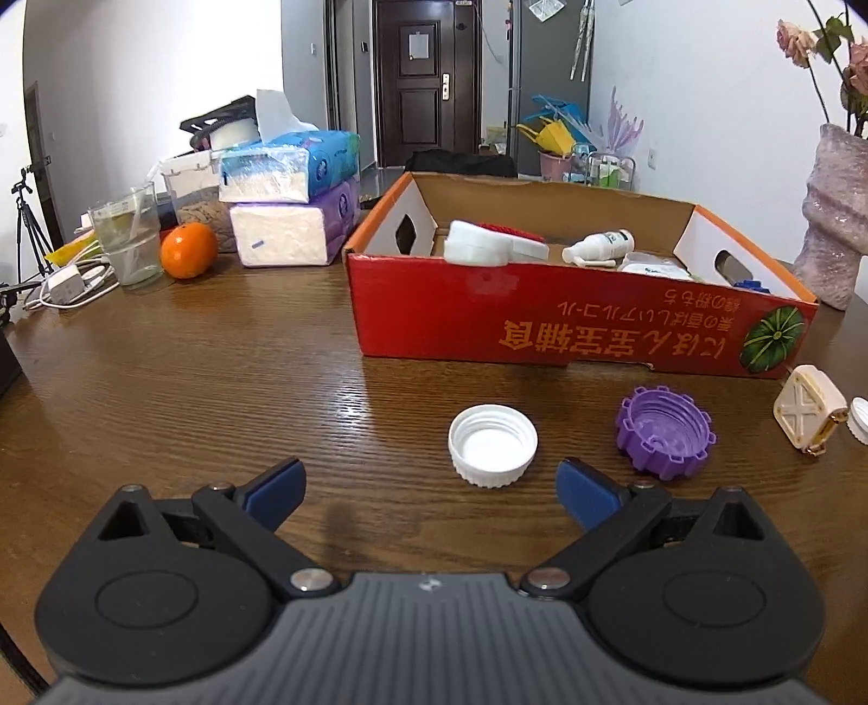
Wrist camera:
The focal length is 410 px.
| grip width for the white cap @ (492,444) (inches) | 1.6 |
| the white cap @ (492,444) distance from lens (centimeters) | 18.1 |
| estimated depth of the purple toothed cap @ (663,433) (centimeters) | 18.6 |
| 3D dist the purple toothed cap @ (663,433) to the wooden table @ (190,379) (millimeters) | 289 |
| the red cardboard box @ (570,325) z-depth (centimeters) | 22.2 |
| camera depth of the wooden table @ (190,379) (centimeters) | 23.7 |
